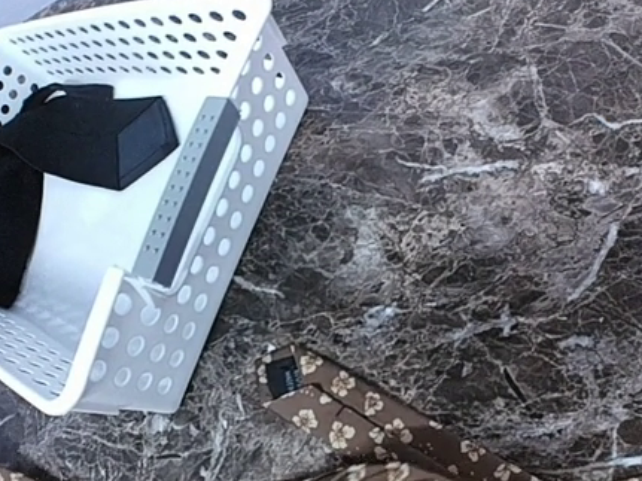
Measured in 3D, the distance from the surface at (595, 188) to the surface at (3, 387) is 39cm.
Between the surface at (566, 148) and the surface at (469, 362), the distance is 11cm.
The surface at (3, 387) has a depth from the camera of 31cm.
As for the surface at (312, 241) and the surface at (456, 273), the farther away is the surface at (312, 241).
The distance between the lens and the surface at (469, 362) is 20cm.
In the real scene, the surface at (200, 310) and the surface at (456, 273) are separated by 12cm, point to point.
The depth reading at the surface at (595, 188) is 21cm.
